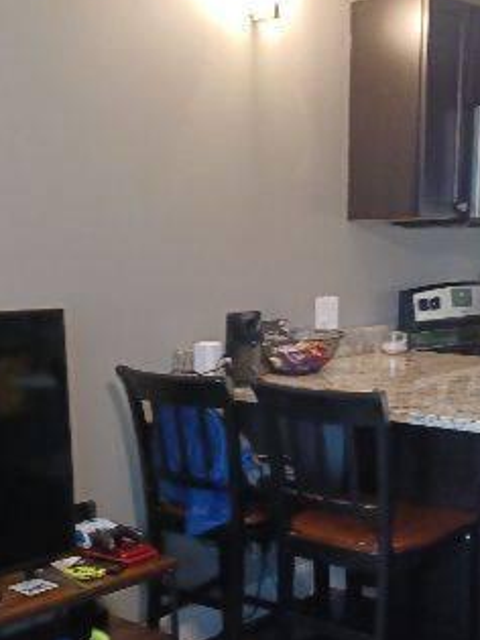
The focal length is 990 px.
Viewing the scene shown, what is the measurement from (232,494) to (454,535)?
62 centimetres

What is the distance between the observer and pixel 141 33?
3149 mm

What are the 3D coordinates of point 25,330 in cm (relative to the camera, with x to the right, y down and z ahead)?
(-52, 3, 243)

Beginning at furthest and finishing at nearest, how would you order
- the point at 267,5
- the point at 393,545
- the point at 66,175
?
the point at 267,5 → the point at 66,175 → the point at 393,545

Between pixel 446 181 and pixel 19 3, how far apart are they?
1.77 meters

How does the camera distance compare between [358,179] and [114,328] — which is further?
[358,179]

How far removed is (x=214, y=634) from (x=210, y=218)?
1.43 metres

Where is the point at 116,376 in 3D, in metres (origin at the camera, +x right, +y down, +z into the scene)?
(-0.38, 0.18, 3.07)

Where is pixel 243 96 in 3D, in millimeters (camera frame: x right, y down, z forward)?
(12, -736, 3485)

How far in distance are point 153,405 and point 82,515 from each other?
1.24ft

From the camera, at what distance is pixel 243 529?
2.76m

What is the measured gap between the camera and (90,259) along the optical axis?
301 cm

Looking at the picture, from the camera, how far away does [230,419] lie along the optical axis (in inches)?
105

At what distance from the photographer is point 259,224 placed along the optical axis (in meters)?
3.57

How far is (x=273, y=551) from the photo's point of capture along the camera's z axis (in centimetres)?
352

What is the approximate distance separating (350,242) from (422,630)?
162cm

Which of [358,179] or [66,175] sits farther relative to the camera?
[358,179]

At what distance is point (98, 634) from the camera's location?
2572 millimetres

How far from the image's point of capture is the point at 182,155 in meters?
3.28

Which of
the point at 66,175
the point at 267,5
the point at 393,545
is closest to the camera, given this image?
the point at 393,545

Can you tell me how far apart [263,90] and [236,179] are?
334 mm

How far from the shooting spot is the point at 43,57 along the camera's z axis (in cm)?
289

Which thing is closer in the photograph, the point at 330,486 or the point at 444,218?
the point at 330,486
